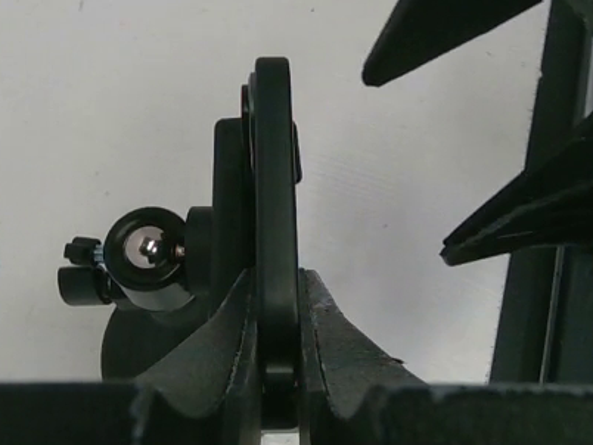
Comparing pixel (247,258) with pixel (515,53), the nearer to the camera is pixel (247,258).
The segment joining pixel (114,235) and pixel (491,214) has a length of 12 centimeters.
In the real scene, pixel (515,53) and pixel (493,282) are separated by 19 centimeters, point to point.
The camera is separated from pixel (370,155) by 40 centimeters.
